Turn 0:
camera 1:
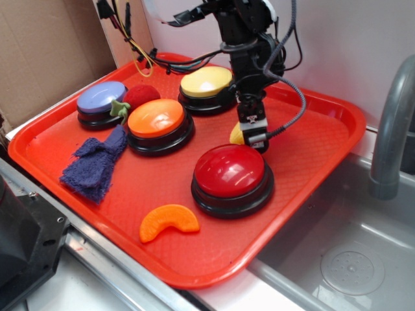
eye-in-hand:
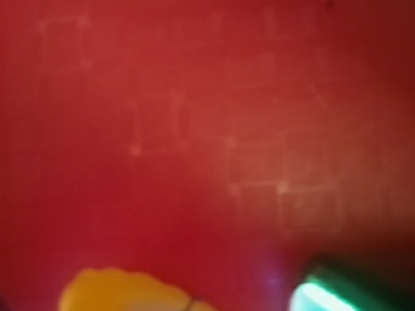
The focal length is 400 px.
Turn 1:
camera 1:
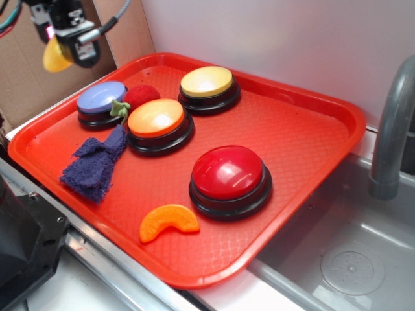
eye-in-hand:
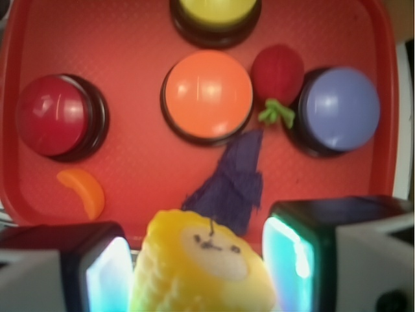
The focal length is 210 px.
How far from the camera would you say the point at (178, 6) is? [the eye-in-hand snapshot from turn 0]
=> 7.2 cm
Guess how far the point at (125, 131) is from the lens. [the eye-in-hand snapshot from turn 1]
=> 21.0 cm
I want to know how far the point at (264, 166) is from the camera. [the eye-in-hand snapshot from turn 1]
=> 20.9 cm
